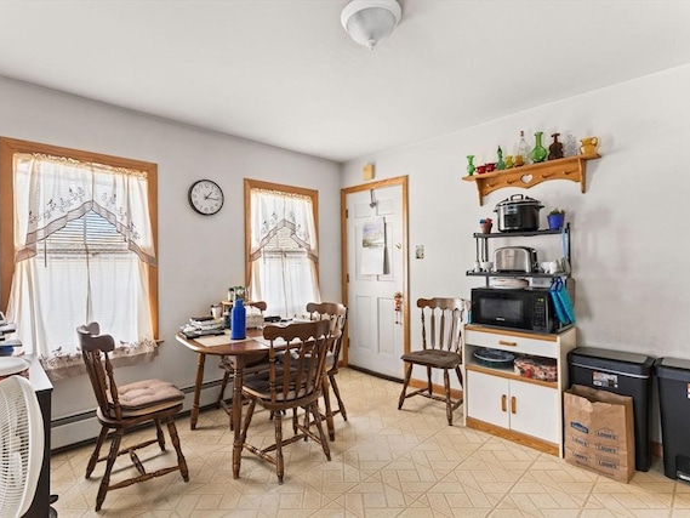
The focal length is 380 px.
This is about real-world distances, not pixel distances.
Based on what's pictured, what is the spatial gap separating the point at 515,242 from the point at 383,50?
1.94 metres

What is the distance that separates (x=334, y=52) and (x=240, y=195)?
1864 millimetres

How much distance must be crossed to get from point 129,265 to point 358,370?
2.80 meters

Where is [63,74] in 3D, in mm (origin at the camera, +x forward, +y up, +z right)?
(2372, 1198, -1830)

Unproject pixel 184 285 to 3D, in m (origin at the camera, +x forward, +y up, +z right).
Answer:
(3.26, -0.24, -1.41)

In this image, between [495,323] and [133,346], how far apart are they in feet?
9.29

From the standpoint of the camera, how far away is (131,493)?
2.13 meters

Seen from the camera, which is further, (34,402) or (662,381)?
(662,381)

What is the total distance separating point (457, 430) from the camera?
2974 mm

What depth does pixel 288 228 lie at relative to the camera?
4122 mm

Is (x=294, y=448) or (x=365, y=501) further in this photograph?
(x=294, y=448)

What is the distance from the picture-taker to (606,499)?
7.02 ft

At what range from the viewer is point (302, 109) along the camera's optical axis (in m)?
3.04

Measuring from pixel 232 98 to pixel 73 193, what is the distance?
1.35 m

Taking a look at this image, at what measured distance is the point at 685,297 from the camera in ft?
8.32

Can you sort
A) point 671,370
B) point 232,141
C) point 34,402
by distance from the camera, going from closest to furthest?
point 34,402, point 671,370, point 232,141

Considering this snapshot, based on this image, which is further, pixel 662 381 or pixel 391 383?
pixel 391 383

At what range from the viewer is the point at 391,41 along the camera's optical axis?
215 centimetres

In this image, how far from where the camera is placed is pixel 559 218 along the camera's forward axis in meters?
2.90

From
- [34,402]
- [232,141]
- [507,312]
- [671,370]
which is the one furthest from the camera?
[232,141]

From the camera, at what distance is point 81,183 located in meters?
2.71

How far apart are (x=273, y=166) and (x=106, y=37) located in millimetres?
2078

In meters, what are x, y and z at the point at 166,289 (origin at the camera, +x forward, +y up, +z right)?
(3.14, -0.26, -1.52)
